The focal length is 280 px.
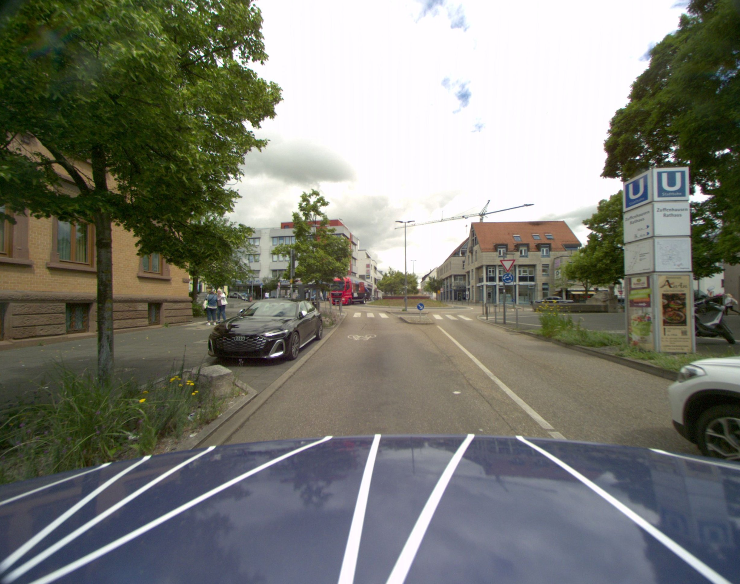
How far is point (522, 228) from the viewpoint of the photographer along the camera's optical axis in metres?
53.4

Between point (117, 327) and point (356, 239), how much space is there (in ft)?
199

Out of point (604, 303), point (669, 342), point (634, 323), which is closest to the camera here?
point (669, 342)

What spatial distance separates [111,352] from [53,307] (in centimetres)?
227

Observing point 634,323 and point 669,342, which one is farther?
point 634,323

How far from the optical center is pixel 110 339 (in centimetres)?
953

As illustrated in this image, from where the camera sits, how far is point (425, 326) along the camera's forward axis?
1464cm

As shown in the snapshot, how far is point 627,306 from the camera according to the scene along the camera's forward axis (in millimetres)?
6204

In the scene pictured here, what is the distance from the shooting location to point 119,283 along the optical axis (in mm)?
10052

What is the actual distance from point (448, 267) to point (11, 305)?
71.6m

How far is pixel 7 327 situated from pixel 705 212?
23.4 meters

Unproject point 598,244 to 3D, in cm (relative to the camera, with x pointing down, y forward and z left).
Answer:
(-480, 2698, -2304)

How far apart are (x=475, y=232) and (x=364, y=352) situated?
53.5 metres

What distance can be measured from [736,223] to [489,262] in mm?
40028

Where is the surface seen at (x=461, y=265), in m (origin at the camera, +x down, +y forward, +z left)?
(-6.32, 66.40, -22.37)

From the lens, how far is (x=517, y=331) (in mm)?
12129

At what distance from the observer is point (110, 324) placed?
9.59 metres

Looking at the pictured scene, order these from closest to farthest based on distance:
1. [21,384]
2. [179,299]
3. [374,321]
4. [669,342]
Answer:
1. [21,384]
2. [669,342]
3. [179,299]
4. [374,321]

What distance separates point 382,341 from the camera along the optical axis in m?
9.78

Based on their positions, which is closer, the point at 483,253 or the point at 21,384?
the point at 21,384

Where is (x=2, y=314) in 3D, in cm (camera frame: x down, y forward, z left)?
(57, 707, 901)

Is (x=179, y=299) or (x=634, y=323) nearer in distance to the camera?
(x=634, y=323)

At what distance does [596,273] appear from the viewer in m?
27.0
